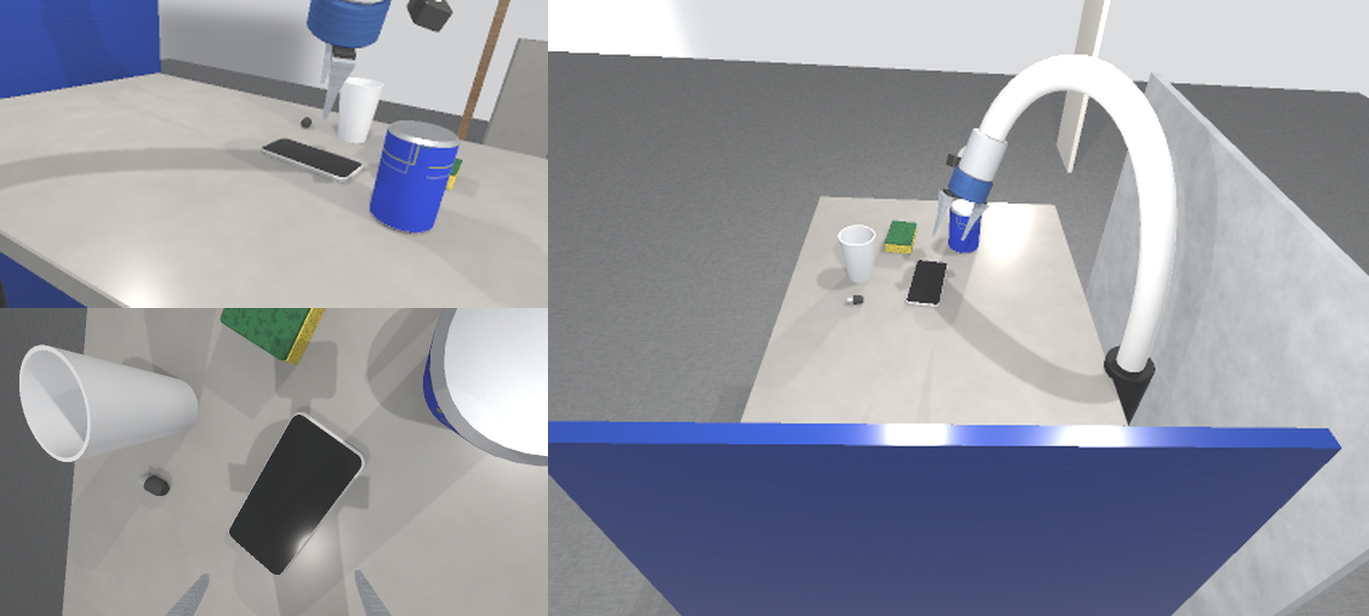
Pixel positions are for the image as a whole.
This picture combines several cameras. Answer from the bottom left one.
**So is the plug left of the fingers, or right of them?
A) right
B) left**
B

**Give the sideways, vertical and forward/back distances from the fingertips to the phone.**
right: 0.5 cm; up: 1.5 cm; forward: 10.6 cm

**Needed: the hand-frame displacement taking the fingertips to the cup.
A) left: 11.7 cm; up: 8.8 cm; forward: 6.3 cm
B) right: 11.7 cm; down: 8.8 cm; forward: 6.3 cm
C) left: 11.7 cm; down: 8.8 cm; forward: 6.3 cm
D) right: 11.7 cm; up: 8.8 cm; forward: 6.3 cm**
A

